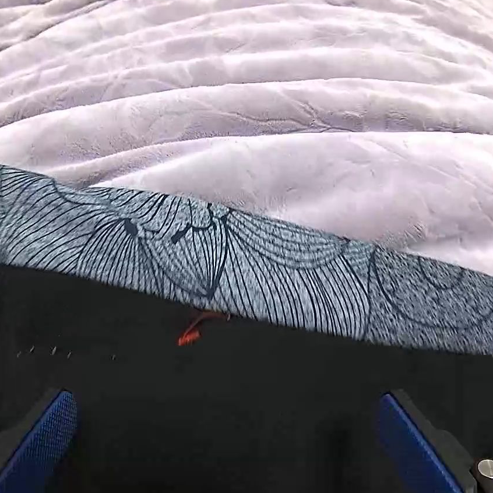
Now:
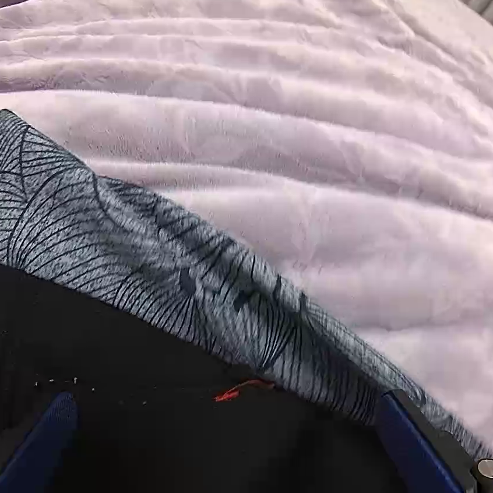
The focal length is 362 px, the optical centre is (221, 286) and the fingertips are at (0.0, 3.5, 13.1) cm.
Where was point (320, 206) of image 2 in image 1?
[267, 149]
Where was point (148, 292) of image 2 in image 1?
[101, 252]
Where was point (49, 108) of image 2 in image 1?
[14, 135]
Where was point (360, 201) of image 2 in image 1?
[312, 137]
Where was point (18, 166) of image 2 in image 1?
out of view
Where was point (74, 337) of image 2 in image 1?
[42, 307]
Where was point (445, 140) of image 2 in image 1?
[404, 70]
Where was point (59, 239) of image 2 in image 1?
[29, 232]
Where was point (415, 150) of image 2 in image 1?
[370, 83]
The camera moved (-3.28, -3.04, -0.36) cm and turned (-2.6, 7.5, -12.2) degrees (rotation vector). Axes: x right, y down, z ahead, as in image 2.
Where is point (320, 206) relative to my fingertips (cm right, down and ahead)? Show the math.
In image 1: (267, 149)
Lens distortion: small
Corrected for the turn = (267, 149) rotated by (2.6, -7.5, 12.2) degrees = (250, 140)
Shift in x = 250 - 320 = -70 px
Pixels from centre = 250 - 221 = 29 px
Depth = (focal length × move right - pixels from centre × move ahead) / shift = (362 × (-3.28) - 29 × (-0.36)) / (-70) = (-1187.36 - (-10.44)) / (-70) = -1176.92 / (-70) = 16.8 cm
Right of the camera ≈ 4.8 cm
Down from the camera ≈ -3.9 cm
From the fingertips = (right, down, depth) - fingertips = (4.8, -3.9, 16.8) - (0.0, 3.5, 13.1) = (4.8, -7.4, 3.7) cm
Between the fingers? no
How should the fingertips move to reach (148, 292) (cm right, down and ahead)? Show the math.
In image 1: (101, 252)
Lens distortion: small
Corrected for the turn = (101, 252) rotated by (2.6, -7.5, 12.2) degrees = (58, 202)
Shift in x = 58 - 148 = -90 px
Pixels from centre = 58 - 221 = -163 px
Depth = (focal length × move right - pixels from centre × move ahead) / shift = (362 × (-3.28) - (-163) × (-0.36)) / (-90) = (-1187.36 - 58.68) / (-90) = -1246.04 / (-90) = 13.8 cm
Right of the camera = (x - centre x) × depth / focal length = (148 - 221) × 13.8 / 362 = -2.8 cm
Down from the camera = (y - centre y) × depth / focal length = (292 - 286) × 13.8 / 362 = 0.2 cm
From the fingertips = (right, down, depth) - fingertips = (-2.8, 0.2, 13.8) - (0.0, 3.5, 13.1) = (-2.8, -3.3, 0.7) cm
Between the fingers? no
